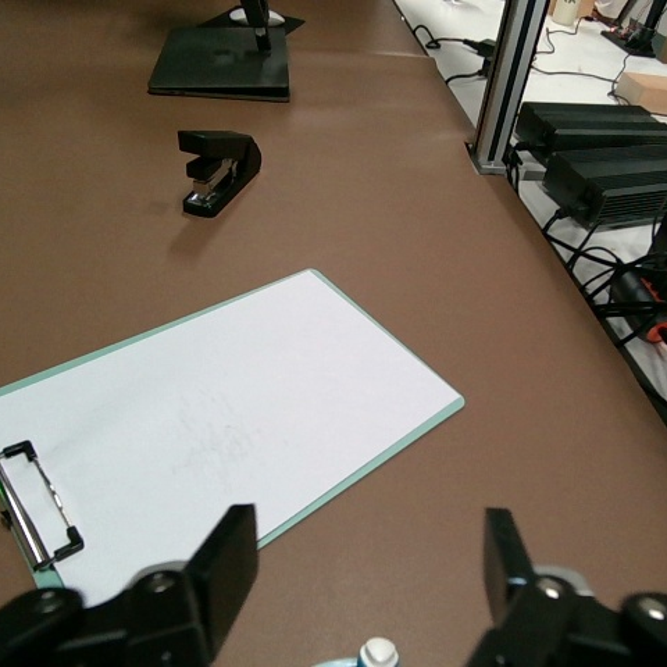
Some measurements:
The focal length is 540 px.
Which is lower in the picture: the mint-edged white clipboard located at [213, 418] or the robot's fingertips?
The robot's fingertips
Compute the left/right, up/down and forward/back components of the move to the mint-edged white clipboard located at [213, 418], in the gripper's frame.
0.134 m left, 0.030 m down and 0.239 m forward
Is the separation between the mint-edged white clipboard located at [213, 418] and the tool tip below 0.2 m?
No
